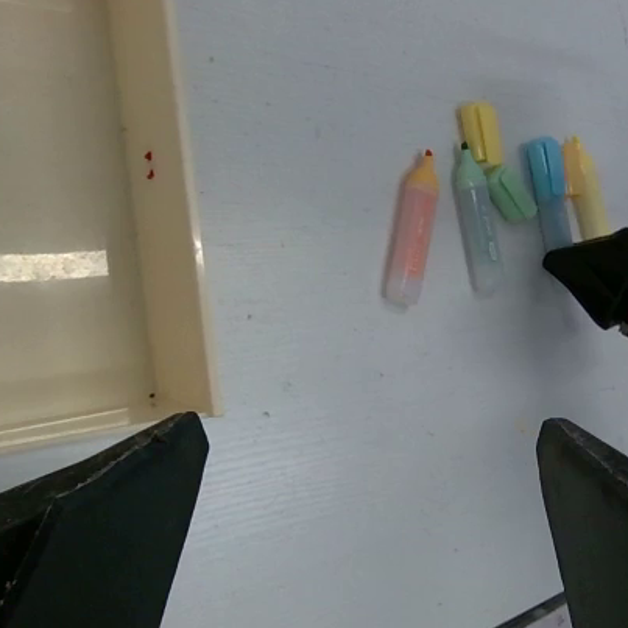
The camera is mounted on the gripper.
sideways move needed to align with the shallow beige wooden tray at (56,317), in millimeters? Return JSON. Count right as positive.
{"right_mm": -150}
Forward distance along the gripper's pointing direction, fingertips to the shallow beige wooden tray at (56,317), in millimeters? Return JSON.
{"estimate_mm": 111}
